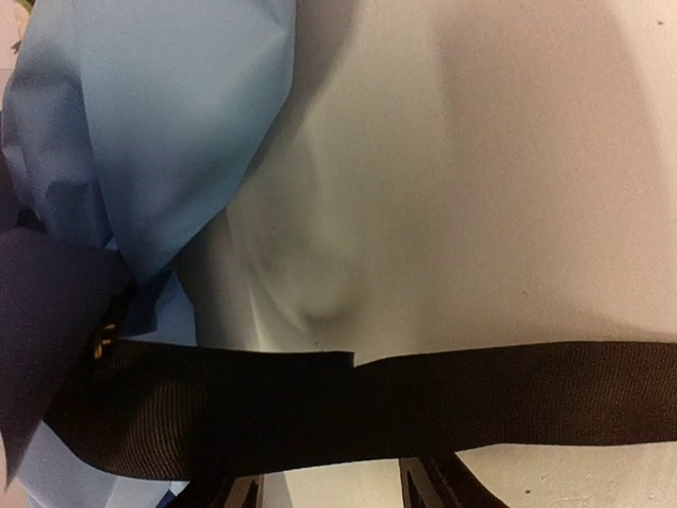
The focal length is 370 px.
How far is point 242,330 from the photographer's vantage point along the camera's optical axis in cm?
13.2

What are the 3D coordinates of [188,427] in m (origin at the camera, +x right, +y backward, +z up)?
(-0.033, -0.074, -0.040)

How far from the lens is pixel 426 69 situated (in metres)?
0.081

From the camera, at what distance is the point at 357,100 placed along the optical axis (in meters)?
0.093

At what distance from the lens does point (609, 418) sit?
62 mm

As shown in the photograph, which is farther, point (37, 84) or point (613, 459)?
point (37, 84)

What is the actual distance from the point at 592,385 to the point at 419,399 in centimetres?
4.2

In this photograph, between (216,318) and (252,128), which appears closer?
(252,128)

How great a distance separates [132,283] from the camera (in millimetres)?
105

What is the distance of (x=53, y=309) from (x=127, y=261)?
42 mm

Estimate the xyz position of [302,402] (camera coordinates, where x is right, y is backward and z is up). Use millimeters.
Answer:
(-7, -83, -36)

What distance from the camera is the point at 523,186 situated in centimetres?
7.3

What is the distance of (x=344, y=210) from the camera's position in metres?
0.100

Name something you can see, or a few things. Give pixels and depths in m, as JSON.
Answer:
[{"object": "ribbon", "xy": [423, 406], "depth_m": 0.082}]

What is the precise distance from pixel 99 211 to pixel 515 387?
0.447 feet

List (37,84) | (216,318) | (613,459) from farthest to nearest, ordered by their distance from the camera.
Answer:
(216,318) → (37,84) → (613,459)

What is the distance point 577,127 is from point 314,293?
0.277 feet

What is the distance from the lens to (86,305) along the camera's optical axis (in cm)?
7.4
